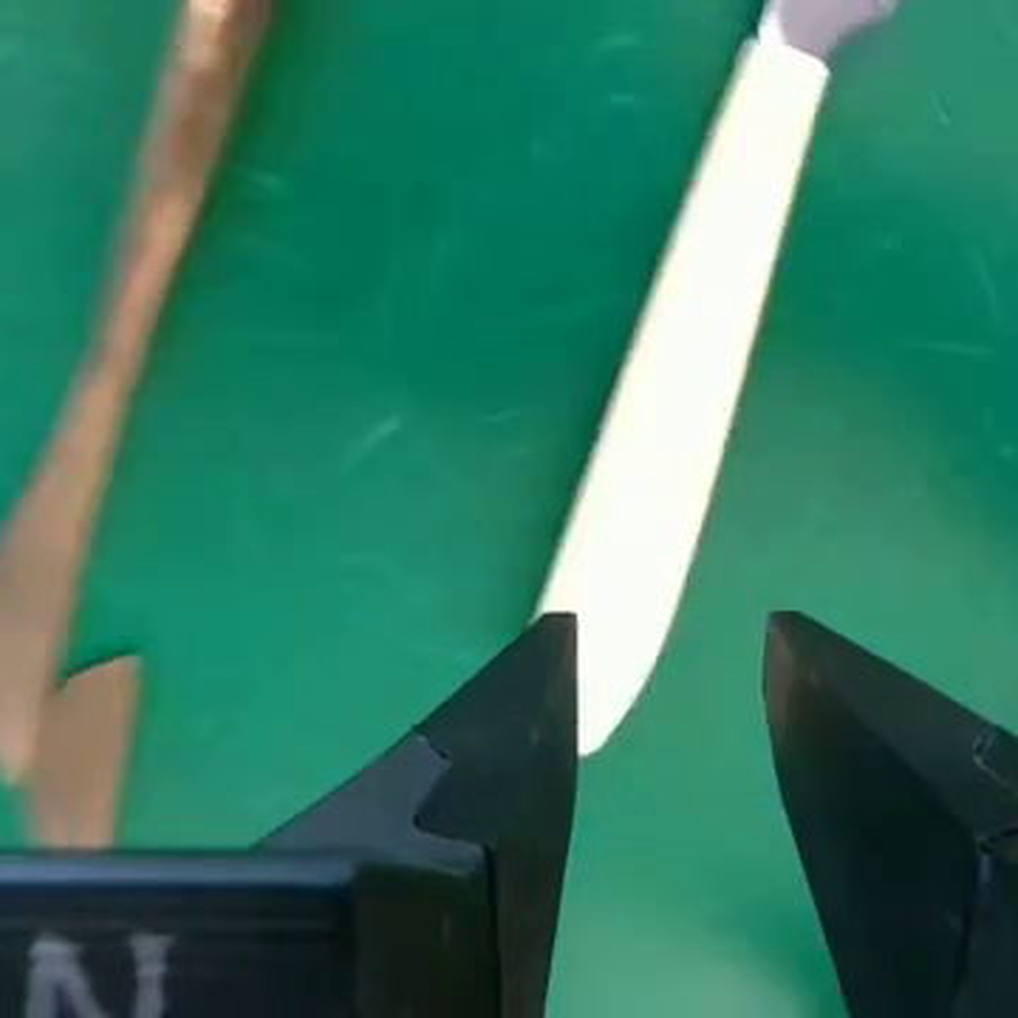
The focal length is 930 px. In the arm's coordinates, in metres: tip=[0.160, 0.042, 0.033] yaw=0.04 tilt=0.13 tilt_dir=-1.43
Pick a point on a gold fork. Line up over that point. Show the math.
Gold fork: at (74, 538)
Spot straight below the gripper: (680, 539)
Offset right in the picture ≈ -0.092 m
Offset up in the picture ≈ -0.002 m
Picture right, in the arm's axes = (cos(yaw), sin(yaw)) = (cos(0.04), sin(0.04)) = (0.999, 0.040)
Picture up, in the arm's axes = (-sin(yaw), cos(yaw)) = (-0.040, 0.999)
Move = offset right × picture right + offset up × picture up = -0.092 × (0.999, 0.040) + (-0.002) × (-0.040, 0.999) = (-0.092, -0.006) m
New position = tip + move = (0.160, 0.042) + (-0.092, -0.006) = (0.068, 0.036) m
Length of the move = √((-0.092)² + (-0.006)²) = 0.092 m
Already lined up (within 0.02 m)? 0.092 ≥ 0.02, so no
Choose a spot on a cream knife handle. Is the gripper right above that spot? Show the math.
Cream knife handle: at (680, 425)
Spot straight below the gripper: (680, 539)
Offset right in the picture ≈ 0.001 m
Offset up in the picture ≈ 0.016 m
Picture right, in the arm's axes = (cos(yaw), sin(yaw)) = (cos(0.04), sin(0.04)) = (0.999, 0.040)
Picture up, in the arm's axes = (-sin(yaw), cos(yaw)) = (-0.040, 0.999)
Move = offset right × picture right + offset up × picture up = 0.001 × (0.999, 0.040) + 0.016 × (-0.040, 0.999) = (0.000, 0.016) m
New position = tip + move = (0.160, 0.042) + (0.000, 0.016) = (0.160, 0.058) m
Length of the move = √(0.000² + 0.016²) = 0.016 m
Lined up (within 0.02 m)? 0.016 < 0.02, so yes
